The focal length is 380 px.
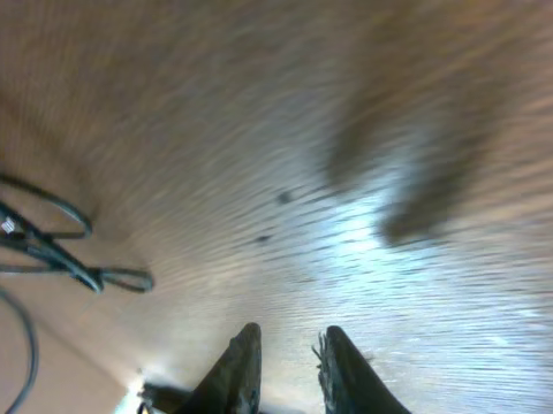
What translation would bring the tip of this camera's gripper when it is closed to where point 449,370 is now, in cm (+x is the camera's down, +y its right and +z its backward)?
(1.8, 5.1, -2.2)

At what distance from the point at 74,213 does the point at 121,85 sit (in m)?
0.117

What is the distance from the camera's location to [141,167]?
12.6cm

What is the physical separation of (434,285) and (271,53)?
0.067 metres

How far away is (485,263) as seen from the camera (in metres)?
0.078

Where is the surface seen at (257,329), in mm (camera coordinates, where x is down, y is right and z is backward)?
(29, -4, -89)

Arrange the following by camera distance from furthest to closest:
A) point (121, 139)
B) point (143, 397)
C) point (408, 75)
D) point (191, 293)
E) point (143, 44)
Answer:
point (143, 397) → point (191, 293) → point (121, 139) → point (143, 44) → point (408, 75)

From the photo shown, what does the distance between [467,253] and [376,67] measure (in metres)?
0.045

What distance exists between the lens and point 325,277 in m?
0.115

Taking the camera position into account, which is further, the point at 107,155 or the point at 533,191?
the point at 107,155

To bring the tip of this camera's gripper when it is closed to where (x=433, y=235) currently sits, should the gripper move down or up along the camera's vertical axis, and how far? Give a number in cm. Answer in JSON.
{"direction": "up", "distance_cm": 2.8}

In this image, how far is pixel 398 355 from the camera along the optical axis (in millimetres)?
127

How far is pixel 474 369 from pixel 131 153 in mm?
126

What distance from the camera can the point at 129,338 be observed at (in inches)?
15.18

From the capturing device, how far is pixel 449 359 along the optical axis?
11.2cm

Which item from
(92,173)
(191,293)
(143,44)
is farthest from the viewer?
(191,293)

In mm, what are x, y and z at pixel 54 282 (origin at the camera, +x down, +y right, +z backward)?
(72, -212, -368)

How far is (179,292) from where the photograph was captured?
0.199 meters

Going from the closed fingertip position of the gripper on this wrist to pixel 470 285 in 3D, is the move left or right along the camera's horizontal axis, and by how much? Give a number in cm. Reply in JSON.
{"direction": "right", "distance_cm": 4.1}

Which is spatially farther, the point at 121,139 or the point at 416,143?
the point at 121,139

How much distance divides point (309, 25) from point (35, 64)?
3.71 inches

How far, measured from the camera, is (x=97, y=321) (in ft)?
1.344

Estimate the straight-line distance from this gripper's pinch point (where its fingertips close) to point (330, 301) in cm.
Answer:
3.2

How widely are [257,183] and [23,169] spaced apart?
0.145 m

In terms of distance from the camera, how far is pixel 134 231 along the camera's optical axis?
6.67 inches

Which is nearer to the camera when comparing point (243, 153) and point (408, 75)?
point (408, 75)

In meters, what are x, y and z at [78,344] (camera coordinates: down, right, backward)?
(0.262, -0.375, -0.729)
